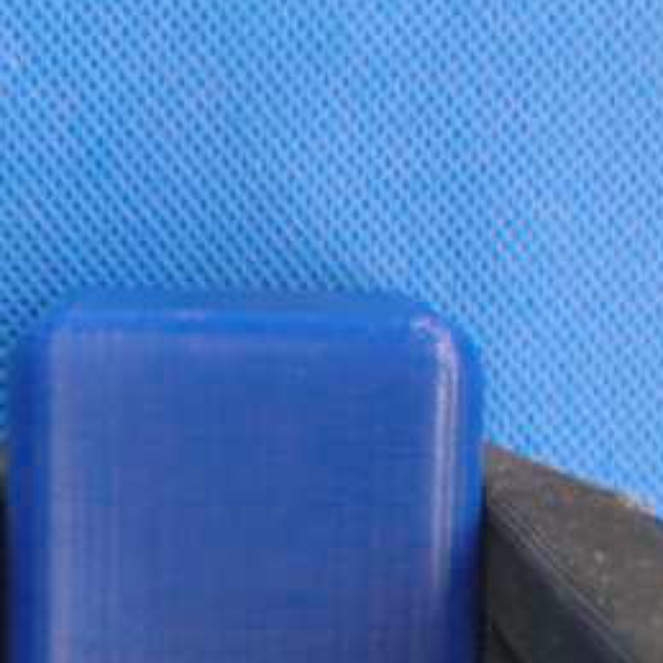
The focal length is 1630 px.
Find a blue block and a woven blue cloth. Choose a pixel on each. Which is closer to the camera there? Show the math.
Blue block: pixel (241, 546), depth ≈ 12.8 cm
Woven blue cloth: pixel (249, 39), depth ≈ 16.5 cm
Depths: 12.8 < 16.5
Closer: blue block
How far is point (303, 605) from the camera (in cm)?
12.9
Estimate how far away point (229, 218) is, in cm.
16.8
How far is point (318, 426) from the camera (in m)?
0.127
